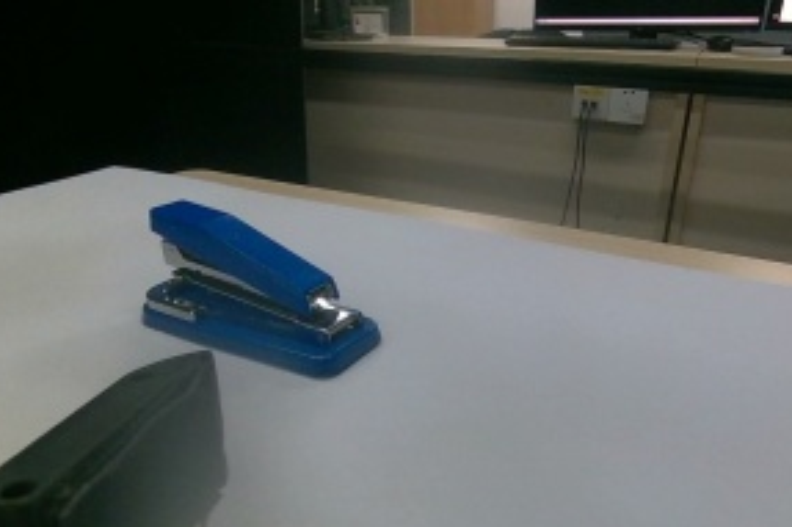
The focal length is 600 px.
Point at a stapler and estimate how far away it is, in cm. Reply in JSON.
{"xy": [244, 302], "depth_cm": 30.6}
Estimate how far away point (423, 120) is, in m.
1.562
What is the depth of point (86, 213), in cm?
49.8
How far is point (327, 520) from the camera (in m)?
0.205
